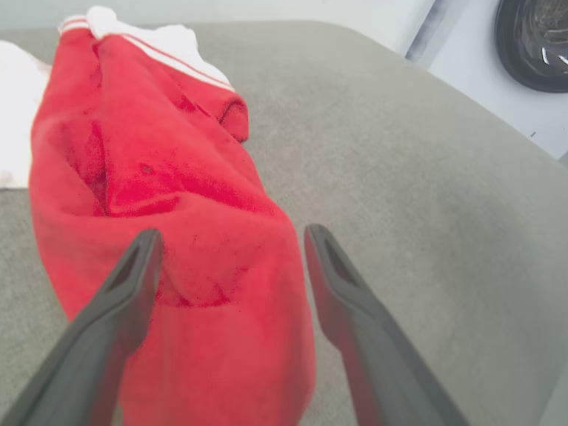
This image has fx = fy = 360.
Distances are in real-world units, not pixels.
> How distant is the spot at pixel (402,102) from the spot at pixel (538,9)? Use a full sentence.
The straight-line distance between the spot at pixel (538,9) and the spot at pixel (402,102) is 0.996 meters.
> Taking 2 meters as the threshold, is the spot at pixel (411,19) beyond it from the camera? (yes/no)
no
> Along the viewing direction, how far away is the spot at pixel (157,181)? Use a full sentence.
The camera is separated from the spot at pixel (157,181) by 0.151 meters.
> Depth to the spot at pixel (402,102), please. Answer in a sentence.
The distance from the camera to the spot at pixel (402,102) comes out to 0.416 meters.
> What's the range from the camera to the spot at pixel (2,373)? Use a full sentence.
The camera is separated from the spot at pixel (2,373) by 0.129 meters.
